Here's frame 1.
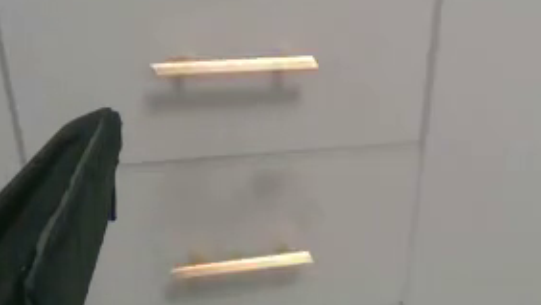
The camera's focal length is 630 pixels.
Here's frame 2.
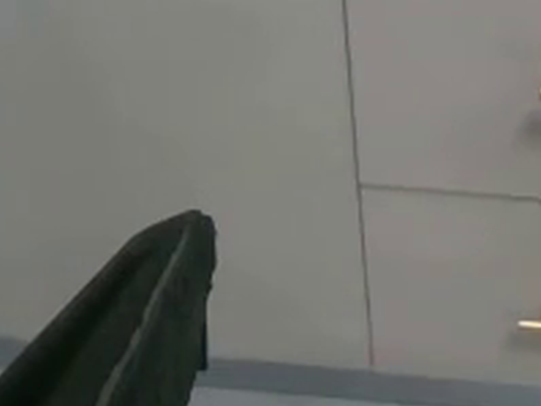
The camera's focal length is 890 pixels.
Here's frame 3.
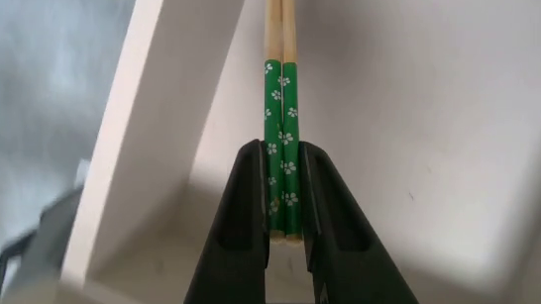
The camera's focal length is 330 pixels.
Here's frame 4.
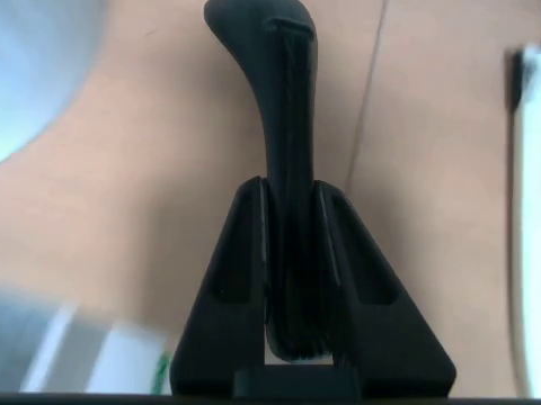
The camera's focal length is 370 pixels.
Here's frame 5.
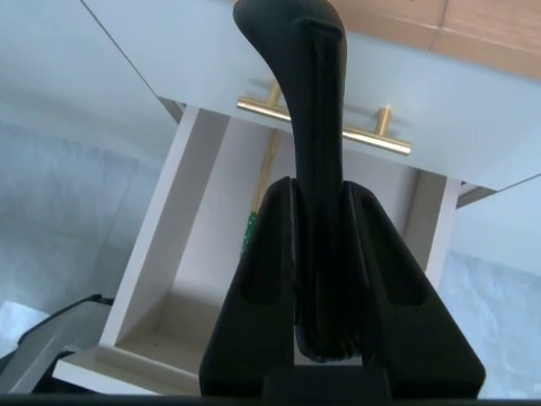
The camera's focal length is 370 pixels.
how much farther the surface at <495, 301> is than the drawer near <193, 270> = 28.9 cm
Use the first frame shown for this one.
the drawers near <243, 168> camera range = 65.1 cm
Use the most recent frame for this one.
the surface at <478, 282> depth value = 86.9 cm
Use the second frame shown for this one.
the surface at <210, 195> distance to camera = 72.5 cm
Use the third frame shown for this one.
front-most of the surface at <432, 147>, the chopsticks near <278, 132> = The chopsticks near <278, 132>
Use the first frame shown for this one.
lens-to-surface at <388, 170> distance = 68.8 cm
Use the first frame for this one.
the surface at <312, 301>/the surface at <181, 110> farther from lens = The surface at <312, 301>
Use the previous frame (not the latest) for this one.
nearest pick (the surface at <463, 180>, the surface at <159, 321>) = The surface at <159, 321>
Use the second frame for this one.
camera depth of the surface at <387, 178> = 66.8 cm
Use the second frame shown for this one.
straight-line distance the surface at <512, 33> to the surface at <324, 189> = 19.7 cm
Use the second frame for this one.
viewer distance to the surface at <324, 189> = 69.1 cm
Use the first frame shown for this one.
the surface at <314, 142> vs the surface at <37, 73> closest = The surface at <37, 73>
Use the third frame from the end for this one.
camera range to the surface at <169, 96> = 23.8 cm
